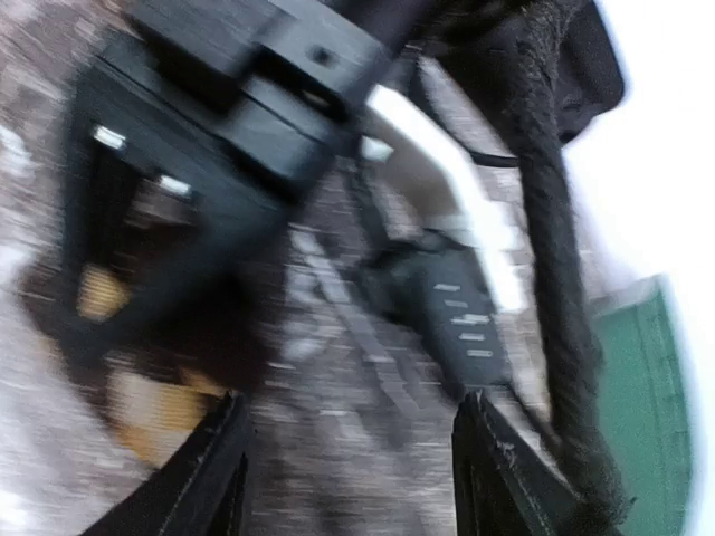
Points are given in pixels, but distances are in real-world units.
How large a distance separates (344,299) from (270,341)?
45mm

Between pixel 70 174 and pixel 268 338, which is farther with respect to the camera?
pixel 268 338

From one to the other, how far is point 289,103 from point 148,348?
0.099m

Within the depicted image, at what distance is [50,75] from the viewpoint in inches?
4.70

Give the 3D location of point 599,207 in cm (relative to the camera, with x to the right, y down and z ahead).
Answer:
(38.1, -9.3, 48.6)

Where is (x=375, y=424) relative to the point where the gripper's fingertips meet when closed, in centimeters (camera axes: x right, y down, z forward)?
(1.3, 4.5, 9.3)

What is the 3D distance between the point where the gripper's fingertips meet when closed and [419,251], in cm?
4.1

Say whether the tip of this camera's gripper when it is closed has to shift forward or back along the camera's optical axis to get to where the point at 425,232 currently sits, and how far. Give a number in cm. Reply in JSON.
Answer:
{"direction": "forward", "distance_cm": 1.9}

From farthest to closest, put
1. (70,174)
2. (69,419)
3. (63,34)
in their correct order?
(63,34), (69,419), (70,174)

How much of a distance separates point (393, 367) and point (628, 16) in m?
0.618

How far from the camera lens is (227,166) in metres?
0.074

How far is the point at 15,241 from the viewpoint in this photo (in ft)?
0.328

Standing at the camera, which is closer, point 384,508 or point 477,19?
point 477,19

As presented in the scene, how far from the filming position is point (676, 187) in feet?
1.291

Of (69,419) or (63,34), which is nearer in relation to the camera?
(69,419)

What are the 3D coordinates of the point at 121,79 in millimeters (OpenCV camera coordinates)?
(-50, -42, 68)

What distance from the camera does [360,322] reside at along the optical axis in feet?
0.612

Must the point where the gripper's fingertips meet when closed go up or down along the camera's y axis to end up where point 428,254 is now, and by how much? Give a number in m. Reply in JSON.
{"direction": "up", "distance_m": 0.034}

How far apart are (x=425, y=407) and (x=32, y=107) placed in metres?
0.240

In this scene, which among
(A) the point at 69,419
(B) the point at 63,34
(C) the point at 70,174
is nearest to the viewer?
(C) the point at 70,174

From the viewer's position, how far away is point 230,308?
0.478 ft

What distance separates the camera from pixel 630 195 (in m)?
0.447

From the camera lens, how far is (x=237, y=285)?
0.151 meters

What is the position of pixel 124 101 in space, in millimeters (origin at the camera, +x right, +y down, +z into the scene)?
(-49, -37, 70)

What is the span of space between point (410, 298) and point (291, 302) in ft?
0.271

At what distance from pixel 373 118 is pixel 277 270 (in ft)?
0.312

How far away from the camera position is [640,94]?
0.404 meters
